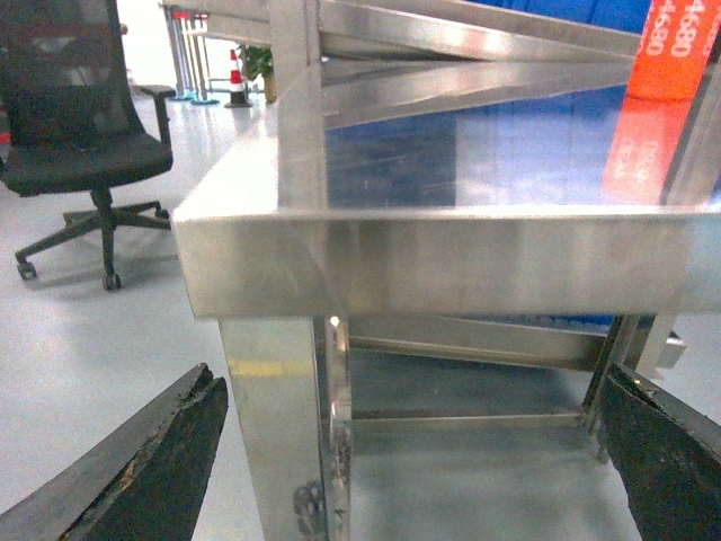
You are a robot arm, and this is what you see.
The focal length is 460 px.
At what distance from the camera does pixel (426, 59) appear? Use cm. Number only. 66.4
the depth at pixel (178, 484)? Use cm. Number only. 7.9
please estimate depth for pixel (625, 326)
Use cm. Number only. 86.8
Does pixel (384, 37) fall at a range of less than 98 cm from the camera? Yes.
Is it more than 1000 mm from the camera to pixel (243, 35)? No.
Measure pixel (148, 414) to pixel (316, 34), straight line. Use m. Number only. 0.653
